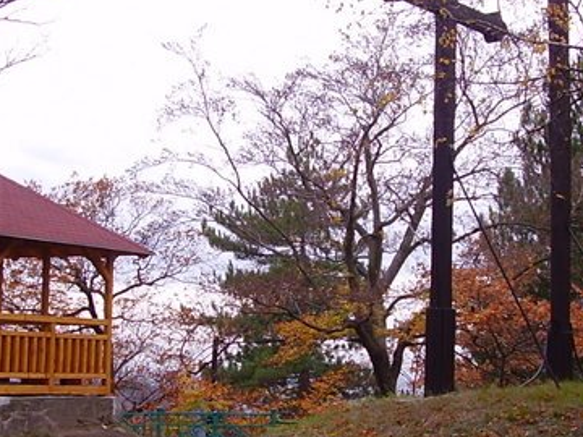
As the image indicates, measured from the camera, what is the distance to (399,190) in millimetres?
22379

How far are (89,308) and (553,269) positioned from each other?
19227 millimetres

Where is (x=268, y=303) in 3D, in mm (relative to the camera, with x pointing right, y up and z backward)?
(-503, -1812, -23018)

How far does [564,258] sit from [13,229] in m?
8.76

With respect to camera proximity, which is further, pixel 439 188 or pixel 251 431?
pixel 251 431

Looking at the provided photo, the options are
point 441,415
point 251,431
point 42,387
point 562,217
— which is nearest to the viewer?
point 441,415

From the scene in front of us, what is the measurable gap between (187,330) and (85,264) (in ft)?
10.6

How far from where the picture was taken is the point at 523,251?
74.8 feet

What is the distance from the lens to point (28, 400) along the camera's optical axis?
16210mm

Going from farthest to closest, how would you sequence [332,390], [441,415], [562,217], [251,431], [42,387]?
[332,390] > [251,431] > [42,387] > [562,217] > [441,415]

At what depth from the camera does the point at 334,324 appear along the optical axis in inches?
883

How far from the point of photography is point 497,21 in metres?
10.3

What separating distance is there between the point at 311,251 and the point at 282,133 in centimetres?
328

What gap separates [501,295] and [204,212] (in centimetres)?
674

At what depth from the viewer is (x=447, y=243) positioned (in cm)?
1155

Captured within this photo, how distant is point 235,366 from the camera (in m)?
28.4

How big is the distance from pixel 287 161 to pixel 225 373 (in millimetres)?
8187

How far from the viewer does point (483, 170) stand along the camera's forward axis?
21.0 metres

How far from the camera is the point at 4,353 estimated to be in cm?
1649

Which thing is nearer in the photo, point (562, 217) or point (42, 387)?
point (562, 217)

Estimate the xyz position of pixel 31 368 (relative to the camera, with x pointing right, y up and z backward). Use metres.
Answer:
(-4.06, -2.34, -16.81)

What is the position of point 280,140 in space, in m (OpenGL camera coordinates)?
(-0.22, 1.62, -22.28)

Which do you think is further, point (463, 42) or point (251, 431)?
point (251, 431)
